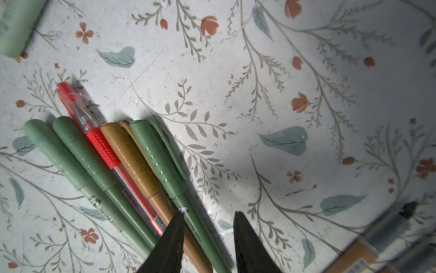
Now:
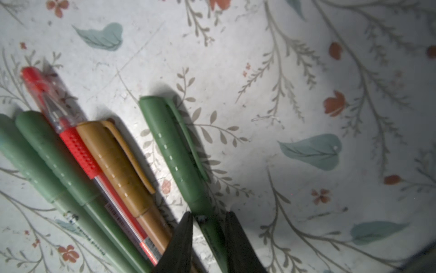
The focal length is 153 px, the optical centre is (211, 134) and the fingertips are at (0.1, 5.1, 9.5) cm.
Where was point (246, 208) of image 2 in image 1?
[235, 189]
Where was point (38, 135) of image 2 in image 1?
[70, 135]
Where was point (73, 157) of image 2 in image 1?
[97, 151]
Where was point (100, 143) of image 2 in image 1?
[119, 139]
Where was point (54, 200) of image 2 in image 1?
[81, 188]
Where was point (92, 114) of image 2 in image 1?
[110, 117]
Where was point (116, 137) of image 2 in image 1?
[131, 134]
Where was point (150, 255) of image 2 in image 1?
[159, 231]
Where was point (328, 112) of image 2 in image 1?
[295, 109]
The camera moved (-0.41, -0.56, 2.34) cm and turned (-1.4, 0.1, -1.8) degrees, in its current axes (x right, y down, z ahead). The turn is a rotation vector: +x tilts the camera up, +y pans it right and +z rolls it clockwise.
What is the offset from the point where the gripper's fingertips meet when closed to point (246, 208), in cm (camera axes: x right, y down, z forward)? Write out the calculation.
Match in image 1: (235, 189)
Lens distortion: small
With the camera's turn undone = (235, 189) rotated by (1.4, -0.1, 1.8) degrees = (233, 186)
Disparity in y = 186 - 208 = -22 px
Pixels from centre = 186 - 134 = 52 px
Depth = (focal length * move down - pixels from centre * move ahead) / disparity = (153 * (-0.56) - 52 * 2.34) / (-22) = (-85.68 - 121.68) / (-22) = -207.36 / (-22) = 9.4 cm
Right of the camera ≈ 2.2 cm
Down from the camera ≈ 4.3 cm
From the fingertips = (right, down, depth) - fingertips = (2.2, 4.3, 9.4) - (0.1, 5.1, 9.5) = (2.1, -0.8, -0.1) cm
Between the fingers? maybe
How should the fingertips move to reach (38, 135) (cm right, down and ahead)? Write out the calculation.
Match in image 1: (70, 135)
Lens distortion: small
With the camera's turn undone = (70, 135) rotated by (1.4, -0.1, 1.8) degrees = (70, 127)
Disparity in x = 70 - 38 = 32 px
Pixels from centre = 70 - 211 = -141 px
Depth = (focal length * move right - pixels from centre * move ahead) / disparity = (153 * (-0.41) - (-141) * 2.34) / 32 = (-62.73 - (-329.94)) / 32 = 267.21 / 32 = 8.4 cm
Right of the camera = (x - centre x) * depth / focal length = (38 - 211) * 8.4 / 153 = -9.5 cm
Down from the camera = (y - centre y) * depth / focal length = (135 - 134) * 8.4 / 153 = 0.1 cm
From the fingertips = (right, down, depth) - fingertips = (-9.5, 0.1, 8.4) - (0.1, 5.1, 9.5) = (-9.6, -5.0, -1.1) cm
Between the fingers? no
